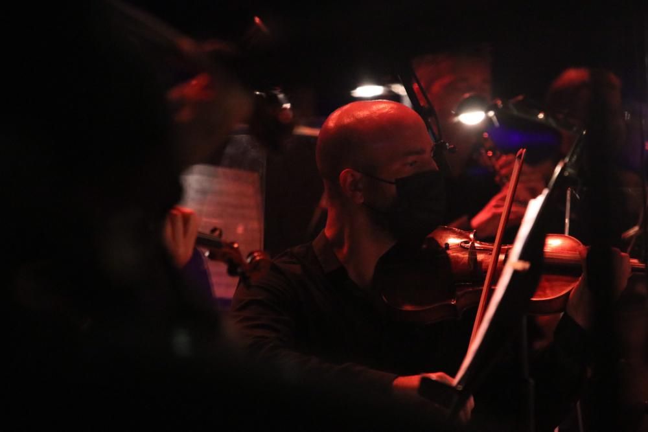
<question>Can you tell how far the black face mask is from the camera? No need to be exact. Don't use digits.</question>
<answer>Two hundred five centimetres.</answer>
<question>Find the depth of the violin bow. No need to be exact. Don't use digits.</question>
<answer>One hundred eighty-two centimetres.</answer>
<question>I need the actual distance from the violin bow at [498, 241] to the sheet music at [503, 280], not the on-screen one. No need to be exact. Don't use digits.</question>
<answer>Thirty-four centimetres.</answer>
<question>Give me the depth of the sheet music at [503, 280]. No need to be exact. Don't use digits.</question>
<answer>One hundred forty-nine centimetres.</answer>
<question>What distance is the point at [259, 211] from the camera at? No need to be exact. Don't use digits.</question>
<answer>Two hundred twenty-nine centimetres.</answer>
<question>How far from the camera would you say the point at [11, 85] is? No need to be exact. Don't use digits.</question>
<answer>One hundred thirty-two centimetres.</answer>
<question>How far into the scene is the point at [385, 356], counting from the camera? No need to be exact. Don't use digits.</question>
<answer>One hundred ninety-eight centimetres.</answer>
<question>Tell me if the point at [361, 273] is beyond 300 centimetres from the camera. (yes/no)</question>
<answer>No.</answer>
